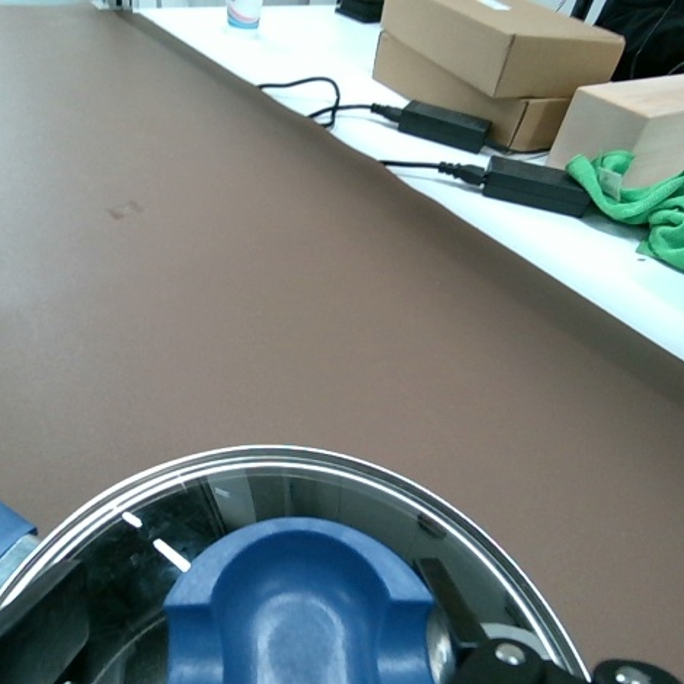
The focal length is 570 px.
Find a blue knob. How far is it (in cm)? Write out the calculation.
Pixel: (301, 611)
Endpoints: (165, 607), (437, 607)
Size in pixels = 437 - 165 = 272 px
Actual size ≈ 6.0 cm
Depth = focal length · actual size / size in pixels = 570 · 6.0 / 272 = 12.6 cm
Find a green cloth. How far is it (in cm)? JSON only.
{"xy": [674, 211], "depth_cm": 53.4}
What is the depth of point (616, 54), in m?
0.659
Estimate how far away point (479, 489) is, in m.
0.312
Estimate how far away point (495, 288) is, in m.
0.461
